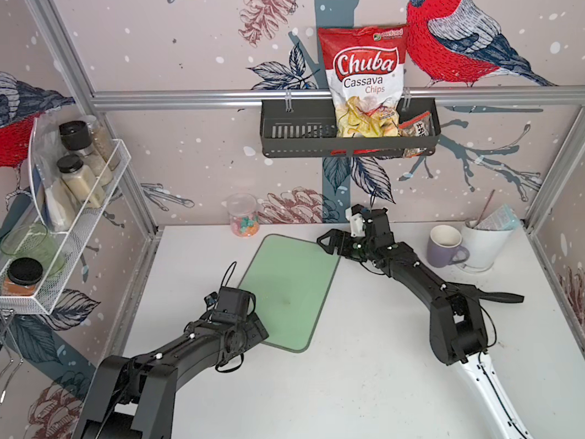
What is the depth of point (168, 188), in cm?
118.0
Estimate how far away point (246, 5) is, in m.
0.827
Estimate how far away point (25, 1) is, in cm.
76.9
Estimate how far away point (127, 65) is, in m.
0.901
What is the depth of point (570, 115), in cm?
102.4
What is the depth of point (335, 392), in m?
0.900
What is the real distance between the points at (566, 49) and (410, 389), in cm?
83.4
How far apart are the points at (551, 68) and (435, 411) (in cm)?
82.4
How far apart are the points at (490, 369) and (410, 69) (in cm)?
68.4
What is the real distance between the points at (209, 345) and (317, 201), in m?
0.692
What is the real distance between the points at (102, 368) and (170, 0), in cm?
73.7
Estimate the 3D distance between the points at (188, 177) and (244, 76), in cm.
35.4
